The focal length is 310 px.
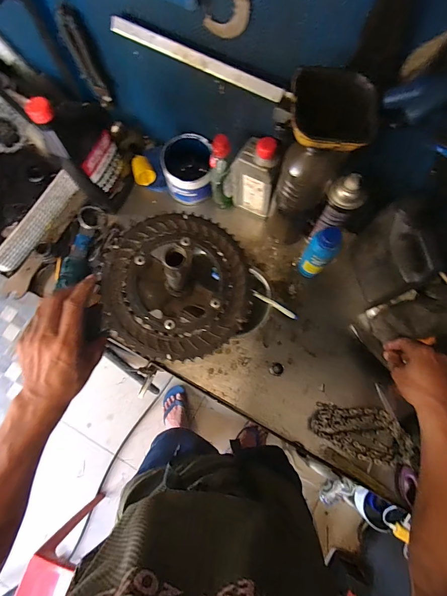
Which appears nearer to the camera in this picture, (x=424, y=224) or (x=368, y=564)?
(x=424, y=224)

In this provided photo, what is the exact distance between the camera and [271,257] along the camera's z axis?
630mm

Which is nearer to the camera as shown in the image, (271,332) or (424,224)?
(424,224)

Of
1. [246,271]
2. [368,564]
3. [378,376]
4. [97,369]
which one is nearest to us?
[246,271]

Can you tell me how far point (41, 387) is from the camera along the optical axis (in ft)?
1.164

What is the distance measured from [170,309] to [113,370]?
1.122m

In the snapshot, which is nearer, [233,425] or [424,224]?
[424,224]

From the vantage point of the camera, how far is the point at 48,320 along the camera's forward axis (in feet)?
1.145

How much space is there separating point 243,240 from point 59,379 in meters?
0.430

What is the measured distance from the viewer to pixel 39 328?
35.0cm

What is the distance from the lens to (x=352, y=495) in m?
1.114

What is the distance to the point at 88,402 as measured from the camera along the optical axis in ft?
4.514

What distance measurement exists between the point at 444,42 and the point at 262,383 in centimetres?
50.7

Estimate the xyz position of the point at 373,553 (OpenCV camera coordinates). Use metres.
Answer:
(0.521, 0.889, 1.077)

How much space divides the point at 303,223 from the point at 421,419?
35.4 cm

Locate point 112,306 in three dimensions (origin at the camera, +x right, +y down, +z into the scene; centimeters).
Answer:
(-14.0, 1.1, 39.1)

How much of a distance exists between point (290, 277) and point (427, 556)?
0.441 meters

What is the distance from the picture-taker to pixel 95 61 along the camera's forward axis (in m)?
0.564

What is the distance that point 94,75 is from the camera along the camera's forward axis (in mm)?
591

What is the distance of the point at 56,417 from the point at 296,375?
39.4 centimetres

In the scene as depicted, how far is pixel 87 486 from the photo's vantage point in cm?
132.6

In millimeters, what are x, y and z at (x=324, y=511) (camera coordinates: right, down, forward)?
(401, 848, 1228)

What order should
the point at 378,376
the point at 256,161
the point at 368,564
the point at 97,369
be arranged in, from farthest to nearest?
the point at 97,369
the point at 368,564
the point at 378,376
the point at 256,161
